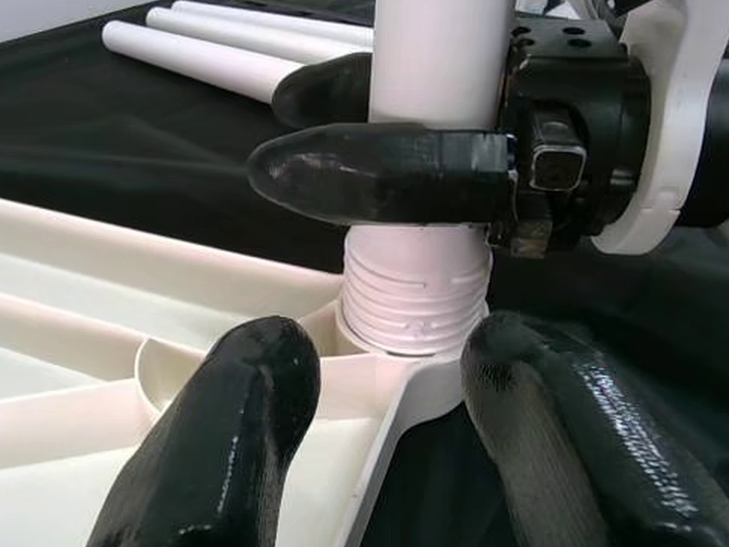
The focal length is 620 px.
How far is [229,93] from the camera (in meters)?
0.473

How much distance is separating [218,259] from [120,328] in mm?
48

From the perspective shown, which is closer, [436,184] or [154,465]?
[154,465]

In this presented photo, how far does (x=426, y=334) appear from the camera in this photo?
0.653 ft

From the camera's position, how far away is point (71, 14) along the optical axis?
61.8 centimetres

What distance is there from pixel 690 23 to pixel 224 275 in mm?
179

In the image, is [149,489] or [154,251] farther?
[154,251]

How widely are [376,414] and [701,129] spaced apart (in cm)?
12.5

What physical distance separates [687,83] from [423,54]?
2.45 inches

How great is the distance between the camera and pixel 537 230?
0.529 feet

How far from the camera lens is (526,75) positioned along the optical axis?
0.157 meters

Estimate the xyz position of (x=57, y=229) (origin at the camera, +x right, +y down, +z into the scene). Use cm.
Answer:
(-14.0, -2.0, 27.1)

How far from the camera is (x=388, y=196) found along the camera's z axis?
15.2cm

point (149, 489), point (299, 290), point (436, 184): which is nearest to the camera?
point (149, 489)

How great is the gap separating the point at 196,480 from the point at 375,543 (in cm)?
14.7

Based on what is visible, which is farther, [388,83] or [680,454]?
[388,83]

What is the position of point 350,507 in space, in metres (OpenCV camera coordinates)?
(-0.004, 0.068, 0.174)

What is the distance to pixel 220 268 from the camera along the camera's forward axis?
9.79 inches

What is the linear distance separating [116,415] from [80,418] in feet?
0.042

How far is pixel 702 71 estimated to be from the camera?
0.144m

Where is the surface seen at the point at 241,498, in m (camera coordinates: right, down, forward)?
(-0.012, 0.022, 0.059)

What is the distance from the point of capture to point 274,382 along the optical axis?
3.09 inches

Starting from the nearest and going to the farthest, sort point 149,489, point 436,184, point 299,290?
point 149,489 → point 436,184 → point 299,290
